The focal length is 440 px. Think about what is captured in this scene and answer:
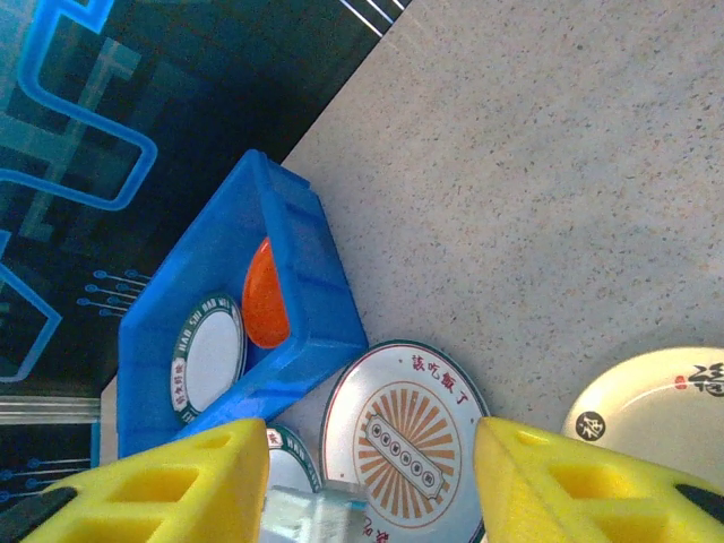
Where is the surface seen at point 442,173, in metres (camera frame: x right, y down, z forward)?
(0.073, -0.094, 0.407)

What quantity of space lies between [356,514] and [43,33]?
50.7 centimetres

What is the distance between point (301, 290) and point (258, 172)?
147 mm

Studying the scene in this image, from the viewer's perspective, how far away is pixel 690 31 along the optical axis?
287 millimetres

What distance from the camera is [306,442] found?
452mm

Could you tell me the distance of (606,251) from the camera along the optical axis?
293 mm

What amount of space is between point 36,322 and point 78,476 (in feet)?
2.661

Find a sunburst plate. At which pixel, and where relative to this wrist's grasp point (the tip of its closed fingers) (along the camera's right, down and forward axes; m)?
(402, 436), offset (0.030, 0.098, 0.273)

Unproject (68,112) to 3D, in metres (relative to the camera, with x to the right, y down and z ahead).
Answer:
(-0.324, -0.179, 0.481)

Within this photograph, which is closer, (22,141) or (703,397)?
(703,397)

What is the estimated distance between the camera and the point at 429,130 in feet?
1.413

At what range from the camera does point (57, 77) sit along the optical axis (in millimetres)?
451

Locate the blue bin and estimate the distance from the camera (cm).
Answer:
(300, 294), 37.0 cm

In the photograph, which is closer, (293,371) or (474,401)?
(474,401)

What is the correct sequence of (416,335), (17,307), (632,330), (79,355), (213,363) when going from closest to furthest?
(632,330) < (416,335) < (213,363) < (17,307) < (79,355)

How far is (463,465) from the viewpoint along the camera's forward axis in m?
0.322

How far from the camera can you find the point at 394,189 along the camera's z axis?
44.6cm

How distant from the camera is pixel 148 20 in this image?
437mm

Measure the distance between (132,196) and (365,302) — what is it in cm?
36.7
